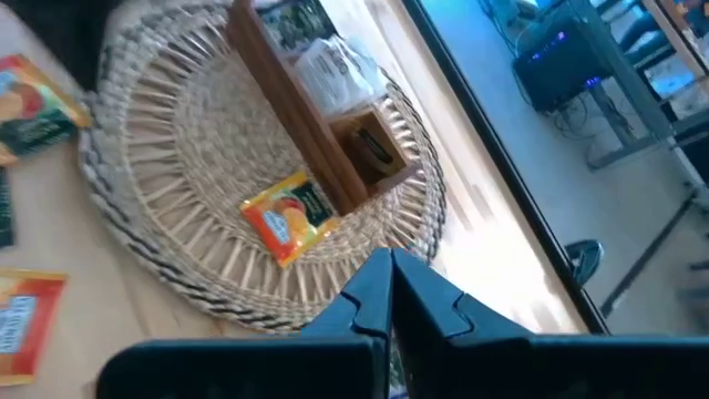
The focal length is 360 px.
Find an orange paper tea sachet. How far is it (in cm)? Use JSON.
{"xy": [289, 214], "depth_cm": 33.1}
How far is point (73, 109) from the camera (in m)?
0.278
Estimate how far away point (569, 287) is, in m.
0.528
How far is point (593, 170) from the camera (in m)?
2.764
